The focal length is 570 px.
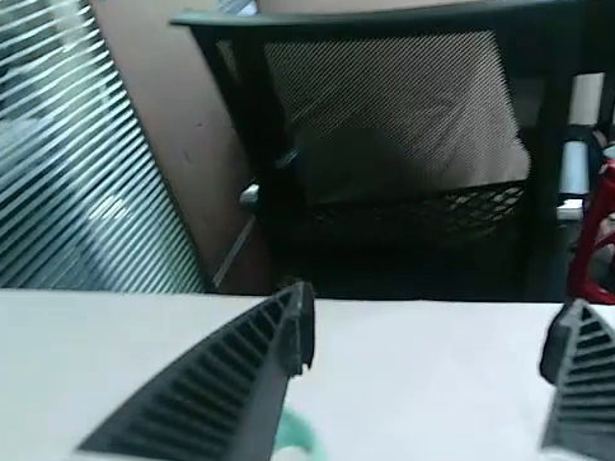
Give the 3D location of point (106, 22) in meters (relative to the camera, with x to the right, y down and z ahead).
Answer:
(-0.354, -0.368, 1.030)

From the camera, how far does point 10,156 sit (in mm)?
988

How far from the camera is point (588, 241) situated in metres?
1.246

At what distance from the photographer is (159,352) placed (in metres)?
0.549

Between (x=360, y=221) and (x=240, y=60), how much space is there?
0.288 meters

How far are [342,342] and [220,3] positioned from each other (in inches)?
45.23

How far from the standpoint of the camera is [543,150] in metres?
0.681

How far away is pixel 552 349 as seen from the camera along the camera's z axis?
0.113m

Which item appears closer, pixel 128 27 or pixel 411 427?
pixel 411 427

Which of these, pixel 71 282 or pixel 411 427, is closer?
pixel 411 427

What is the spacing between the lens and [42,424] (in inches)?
19.96

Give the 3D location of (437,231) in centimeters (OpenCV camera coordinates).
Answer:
(19.0, 0.2, 82.5)

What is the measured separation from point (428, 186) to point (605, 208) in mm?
602

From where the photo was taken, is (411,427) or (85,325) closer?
(411,427)

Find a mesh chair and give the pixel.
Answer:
(397, 95)

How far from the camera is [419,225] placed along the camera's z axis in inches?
32.63

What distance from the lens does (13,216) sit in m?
0.994

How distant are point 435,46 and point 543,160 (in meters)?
0.197
